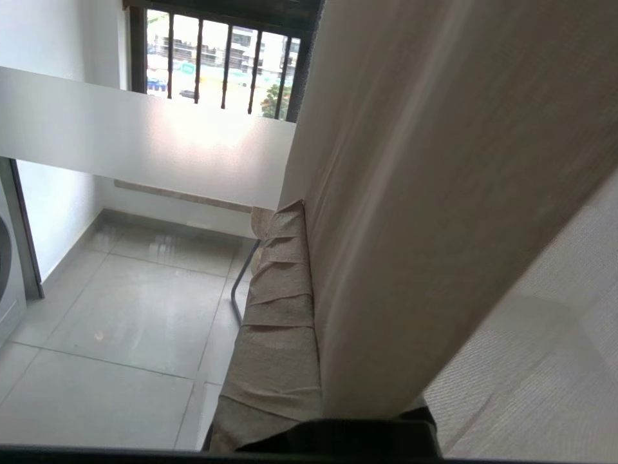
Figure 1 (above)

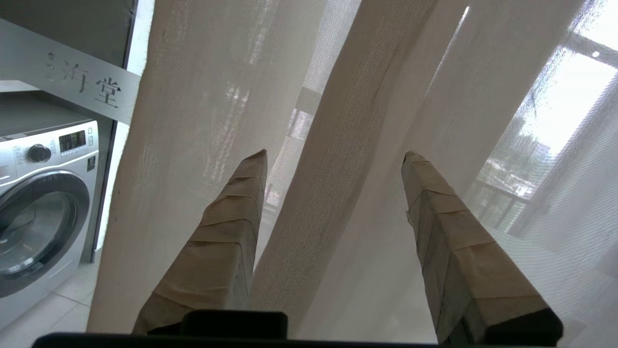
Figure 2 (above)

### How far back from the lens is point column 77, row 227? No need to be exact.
~1.3m.

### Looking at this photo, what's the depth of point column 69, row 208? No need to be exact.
~1.2m.

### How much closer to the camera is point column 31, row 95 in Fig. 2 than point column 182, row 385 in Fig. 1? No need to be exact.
0.3m.

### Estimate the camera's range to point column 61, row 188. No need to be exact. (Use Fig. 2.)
~1.1m.

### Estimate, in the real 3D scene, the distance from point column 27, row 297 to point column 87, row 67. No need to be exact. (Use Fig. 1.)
~1.0m.

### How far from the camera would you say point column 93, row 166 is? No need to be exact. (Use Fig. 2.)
~1.3m.

